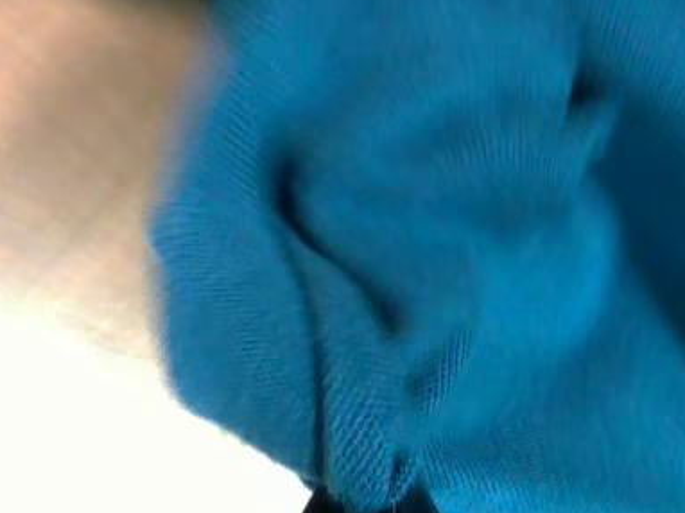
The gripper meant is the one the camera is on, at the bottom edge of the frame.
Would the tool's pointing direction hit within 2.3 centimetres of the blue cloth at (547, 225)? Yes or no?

no

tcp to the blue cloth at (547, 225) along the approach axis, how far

~58 millimetres

